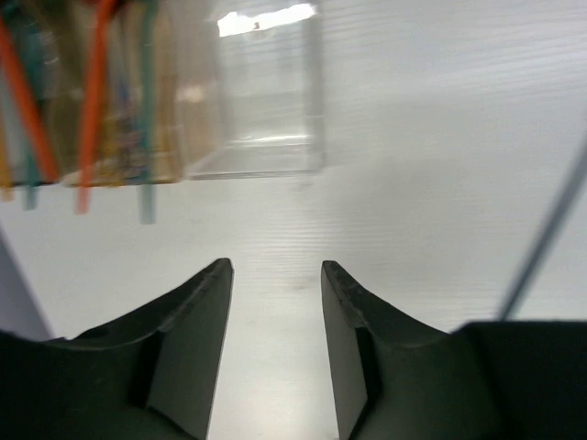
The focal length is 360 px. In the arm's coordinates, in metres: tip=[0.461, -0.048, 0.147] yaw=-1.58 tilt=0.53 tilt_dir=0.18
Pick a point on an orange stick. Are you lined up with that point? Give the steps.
Orange stick: at (33, 115)
Going straight down, the gripper lands at: (301, 188)
Offset right in the picture: about -0.156 m
Offset up in the picture: about 0.056 m
Picture right, in the arm's axes = (cos(yaw), sin(yaw)) = (cos(-1.58), sin(-1.58)) = (-0.009, -1.000)
Picture up, in the arm's axes = (-sin(yaw), cos(yaw)) = (1.000, -0.009)
Move = offset right * picture right + offset up * picture up = -0.156 * (-0.009, -1.000) + 0.056 * (1.000, -0.009) = (0.057, 0.155) m
Goal = tip + move = (0.461, -0.048) + (0.057, 0.155) = (0.518, 0.107) m
Distance to move = sqrt(0.057^2 + 0.155^2) = 0.165 m
Lined up (within 0.02 m)? 0.165 >= 0.02, so no
